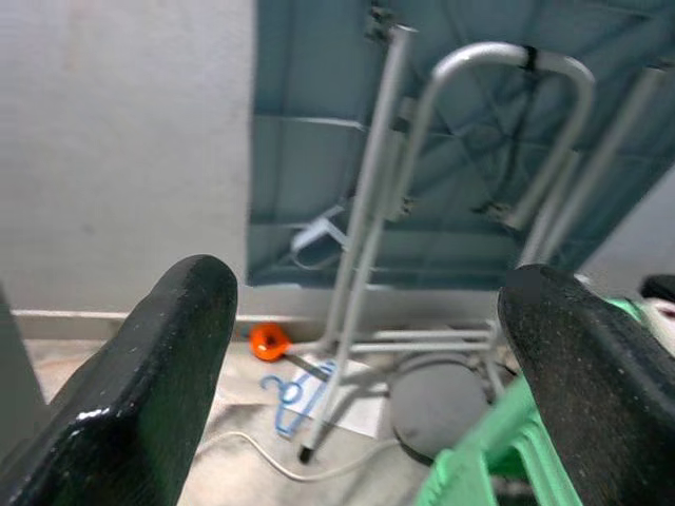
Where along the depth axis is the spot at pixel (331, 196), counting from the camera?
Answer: around 79.8 cm
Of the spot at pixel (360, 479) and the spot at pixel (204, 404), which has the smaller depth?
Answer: the spot at pixel (204, 404)
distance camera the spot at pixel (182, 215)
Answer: around 92.1 cm
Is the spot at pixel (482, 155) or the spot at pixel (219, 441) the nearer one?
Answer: the spot at pixel (482, 155)
